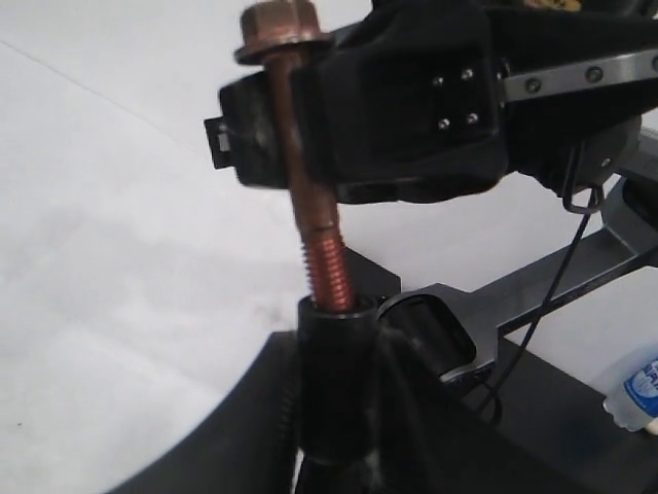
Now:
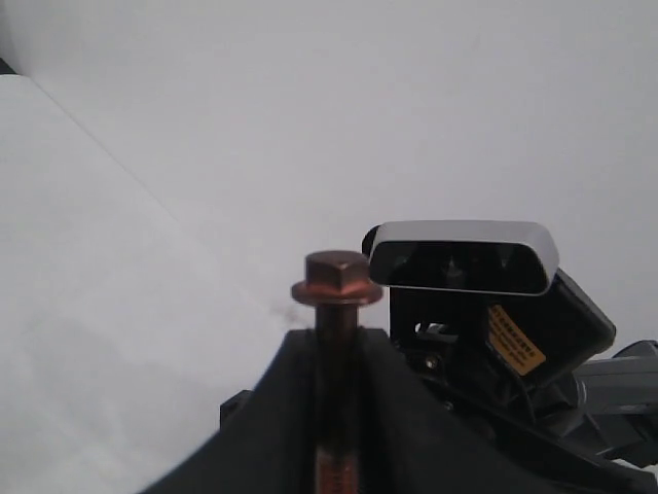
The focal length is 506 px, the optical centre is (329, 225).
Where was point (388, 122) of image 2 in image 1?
out of view
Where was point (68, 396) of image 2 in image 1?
[87, 316]
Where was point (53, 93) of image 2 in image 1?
[8, 39]
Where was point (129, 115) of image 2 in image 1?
[83, 41]
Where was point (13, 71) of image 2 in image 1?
out of view
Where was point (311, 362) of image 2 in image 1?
on the gripper
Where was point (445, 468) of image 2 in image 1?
on the gripper
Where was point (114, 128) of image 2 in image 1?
[75, 58]
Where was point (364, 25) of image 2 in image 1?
out of view
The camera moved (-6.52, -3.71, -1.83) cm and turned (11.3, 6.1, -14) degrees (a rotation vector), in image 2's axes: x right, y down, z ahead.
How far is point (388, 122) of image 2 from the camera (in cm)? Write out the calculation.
Match in image 1: out of view, so can't triangulate
Depth ~ 59.5 cm
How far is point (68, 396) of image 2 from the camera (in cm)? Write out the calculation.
Match in image 1: (87, 316)
Lens distortion: small
Corrected for the turn = (87, 316) rotated by (-11.3, -6.1, 14) degrees = (-26, 356)
Disparity in x = -26 - 68 = -94 px
Pixels from centre = -26 - 329 = -355 px
Depth = (focal length * move right - pixels from centre * move ahead) / disparity = (506 * (-6.52) - (-355) * (-1.83)) / (-94) = (-3299.12 - 649.65) / (-94) = -3948.77 / (-94) = 42.0 cm
